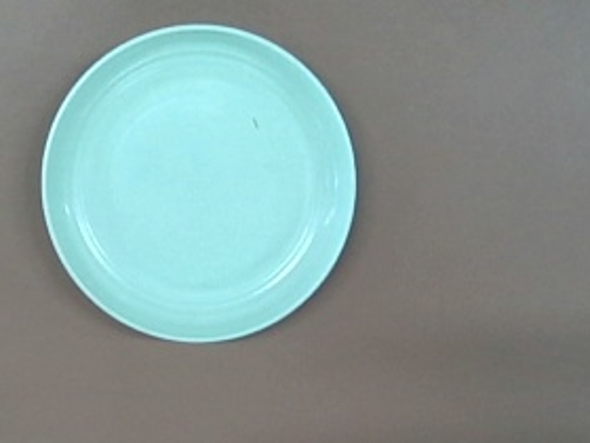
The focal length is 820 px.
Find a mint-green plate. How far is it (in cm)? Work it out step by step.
Location: (199, 184)
Endpoints: (41, 184), (357, 184)
Span in the image = 357 - 41 = 316 px
Actual span: about 20.0 cm
Depth = focal length * actual span / span in the image = 820 * 20.0 / 316 = 51.9 cm
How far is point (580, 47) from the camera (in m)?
0.52
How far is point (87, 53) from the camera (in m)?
0.52
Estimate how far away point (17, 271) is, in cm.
55.3
